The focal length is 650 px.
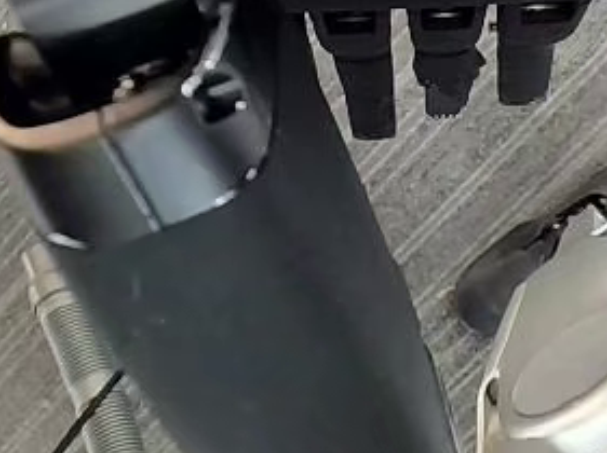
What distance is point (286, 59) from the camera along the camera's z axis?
7.5cm

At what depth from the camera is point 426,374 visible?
0.351 ft

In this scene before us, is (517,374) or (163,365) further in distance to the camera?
(517,374)

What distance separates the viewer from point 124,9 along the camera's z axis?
0.208 ft

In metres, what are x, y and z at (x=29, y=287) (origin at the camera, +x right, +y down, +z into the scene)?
(-0.299, 0.066, 0.753)

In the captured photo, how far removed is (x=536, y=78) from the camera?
0.132 metres

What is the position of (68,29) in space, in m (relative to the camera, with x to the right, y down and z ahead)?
(-0.023, -0.019, 0.065)

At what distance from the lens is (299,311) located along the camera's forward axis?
3.21 inches

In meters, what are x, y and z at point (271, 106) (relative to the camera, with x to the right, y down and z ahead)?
(-0.004, -0.013, 0.071)

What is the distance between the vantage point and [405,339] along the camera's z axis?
0.323 feet

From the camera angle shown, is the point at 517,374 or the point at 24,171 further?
the point at 517,374

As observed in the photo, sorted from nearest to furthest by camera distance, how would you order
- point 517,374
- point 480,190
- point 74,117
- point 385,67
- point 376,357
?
point 74,117 < point 376,357 < point 385,67 < point 517,374 < point 480,190

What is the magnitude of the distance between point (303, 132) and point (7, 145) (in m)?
0.031

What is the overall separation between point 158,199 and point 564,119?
1.797 feet

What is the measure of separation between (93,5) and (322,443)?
0.212 feet

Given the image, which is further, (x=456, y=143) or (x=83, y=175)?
(x=456, y=143)

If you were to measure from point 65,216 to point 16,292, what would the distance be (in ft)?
2.458

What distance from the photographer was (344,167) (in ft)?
0.279

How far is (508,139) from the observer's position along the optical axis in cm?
56.7

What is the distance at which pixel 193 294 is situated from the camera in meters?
0.076

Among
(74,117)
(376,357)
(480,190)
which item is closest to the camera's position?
(74,117)

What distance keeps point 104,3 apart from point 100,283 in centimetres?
3.1

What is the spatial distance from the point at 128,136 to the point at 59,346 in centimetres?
70.4
